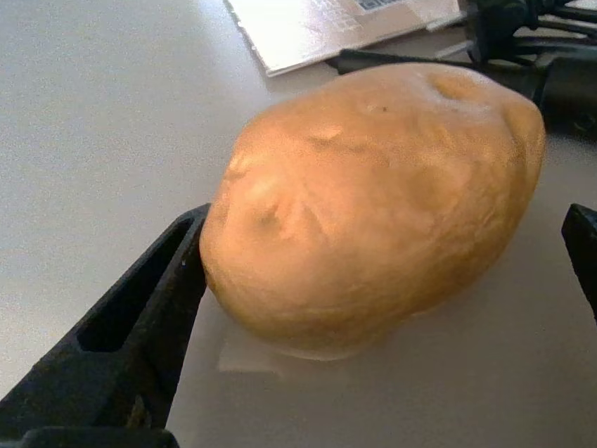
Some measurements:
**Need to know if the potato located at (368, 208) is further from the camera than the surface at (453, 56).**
No.

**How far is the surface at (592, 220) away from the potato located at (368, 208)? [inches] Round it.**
2 inches.

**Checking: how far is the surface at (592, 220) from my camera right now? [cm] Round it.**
10 centimeters.

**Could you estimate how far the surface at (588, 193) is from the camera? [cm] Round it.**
14 centimeters.

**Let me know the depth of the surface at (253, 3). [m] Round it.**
0.22 meters.

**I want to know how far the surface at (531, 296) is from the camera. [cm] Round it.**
12 centimeters.

